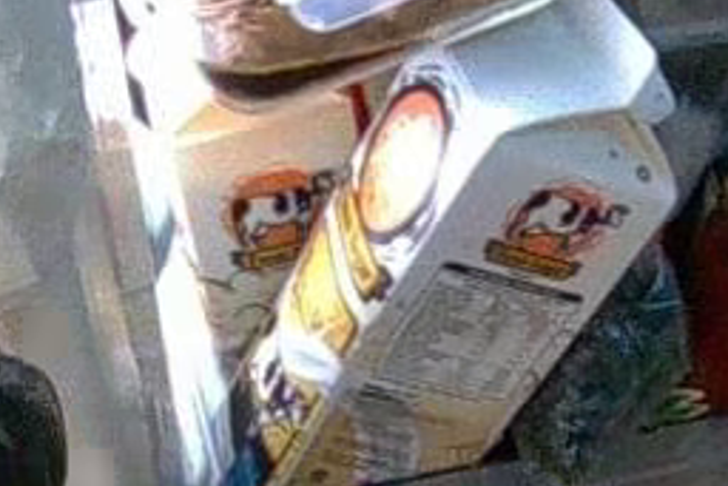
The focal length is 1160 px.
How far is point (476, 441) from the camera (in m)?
0.397
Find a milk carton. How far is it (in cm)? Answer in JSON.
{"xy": [507, 186], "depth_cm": 32.2}
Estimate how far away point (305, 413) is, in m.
0.382
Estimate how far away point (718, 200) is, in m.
0.400
